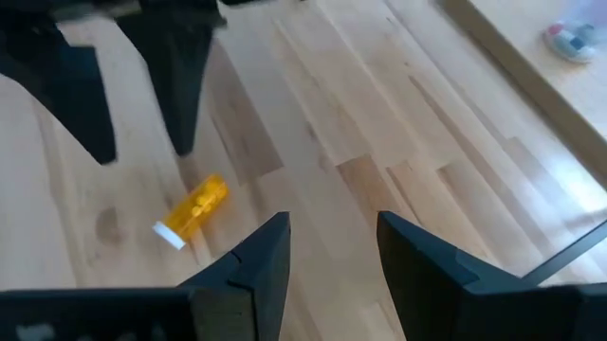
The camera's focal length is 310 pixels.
gripper advance to level with the bottle near x=182, y=222: 0.114 m.
the bottle near x=182, y=222 L/R: Left.
